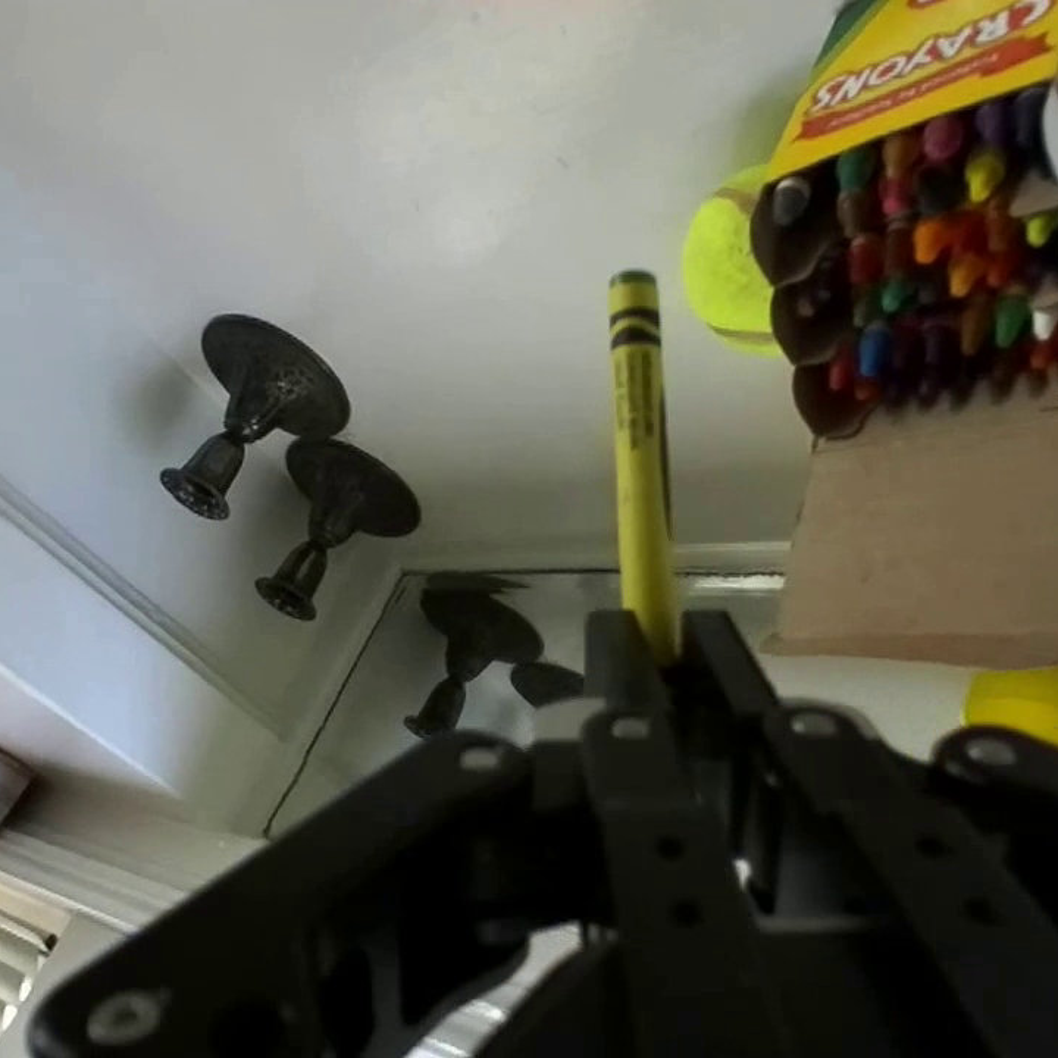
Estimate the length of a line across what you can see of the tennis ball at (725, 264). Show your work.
Actual size ≈ 5.1 cm
Opposite edges: (718, 188), (734, 347)
Size in pixels = sqrt((734 - 718)^2 + (347 - 188)^2) = 160 px
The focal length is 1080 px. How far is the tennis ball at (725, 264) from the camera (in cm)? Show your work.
Distance from the camera = focal length * actual size / size in pixels = 1080 * 5.1 / 160 = 34.4 cm
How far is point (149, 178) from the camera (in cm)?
51.4
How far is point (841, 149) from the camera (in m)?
0.25
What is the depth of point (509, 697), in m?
0.81
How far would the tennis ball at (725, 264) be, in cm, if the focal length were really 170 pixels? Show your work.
Distance from the camera = focal length * actual size / size in pixels = 170 * 5.1 / 160 = 5.4 cm
